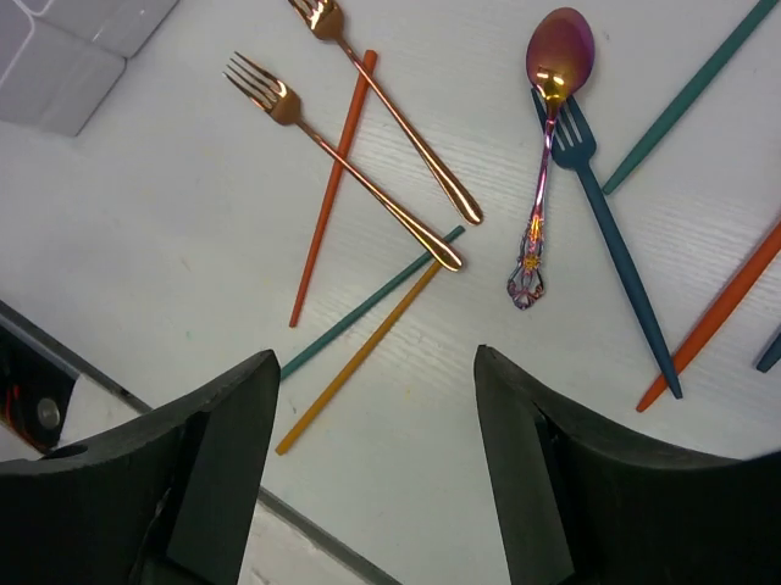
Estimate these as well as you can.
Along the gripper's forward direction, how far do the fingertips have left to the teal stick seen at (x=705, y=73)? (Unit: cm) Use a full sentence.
Measured along the approach axis, the fingertips are short of the teal stick seen at (x=705, y=73) by 15.2cm.
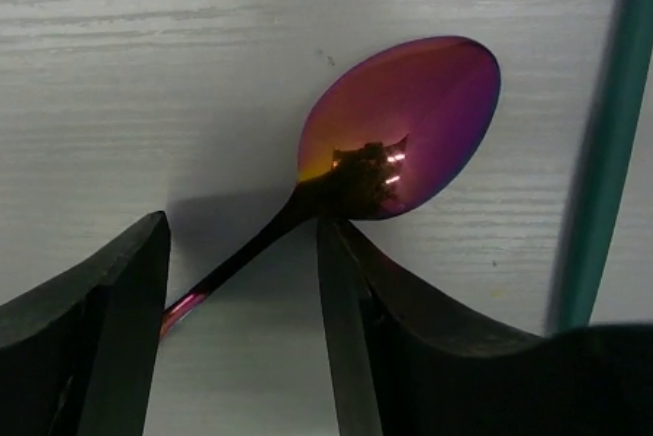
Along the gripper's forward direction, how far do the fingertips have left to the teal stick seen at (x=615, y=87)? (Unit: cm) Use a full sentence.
Measured along the approach axis, the fingertips are short of the teal stick seen at (x=615, y=87) by 1.8cm.
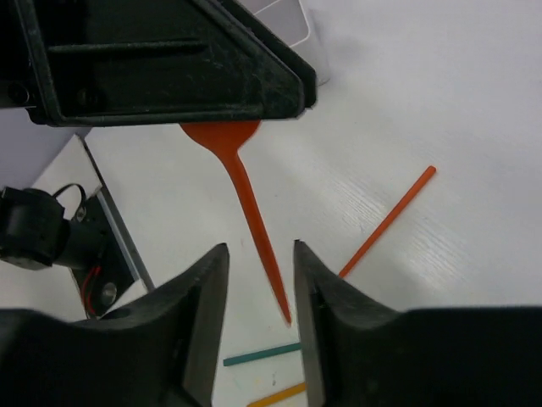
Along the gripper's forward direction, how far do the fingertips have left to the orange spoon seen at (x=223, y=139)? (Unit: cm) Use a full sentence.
Measured along the approach axis, the fingertips are short of the orange spoon seen at (x=223, y=139) by 2.0cm.
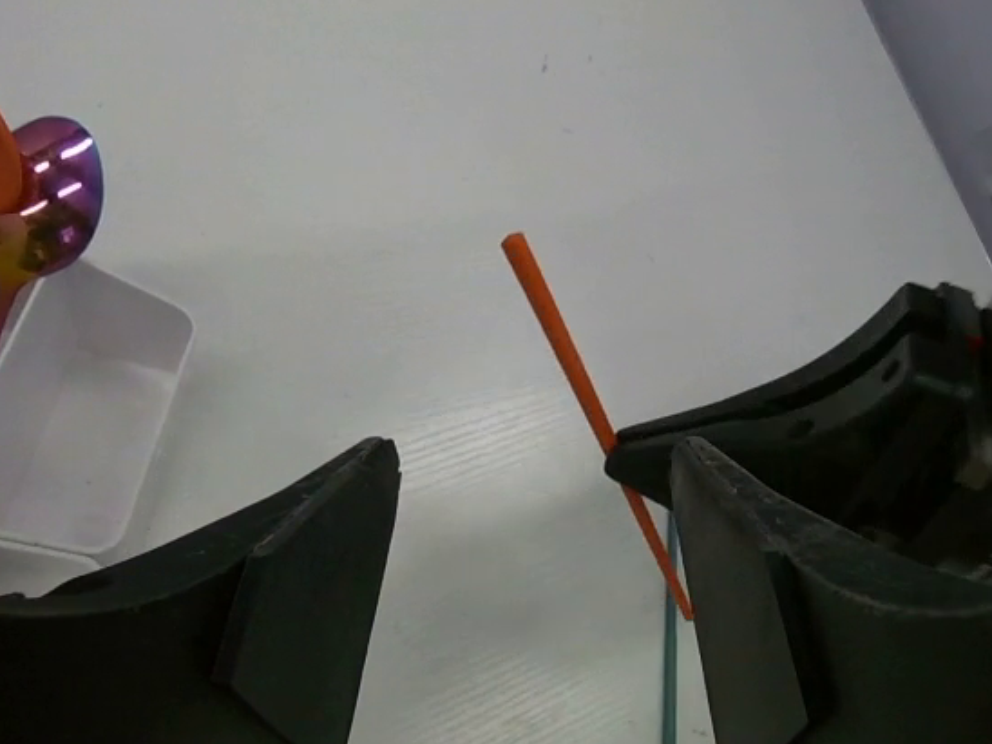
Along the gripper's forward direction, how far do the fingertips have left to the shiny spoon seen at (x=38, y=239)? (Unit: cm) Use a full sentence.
Measured along the approach axis, the fingertips are short of the shiny spoon seen at (x=38, y=239) by 9.1cm.
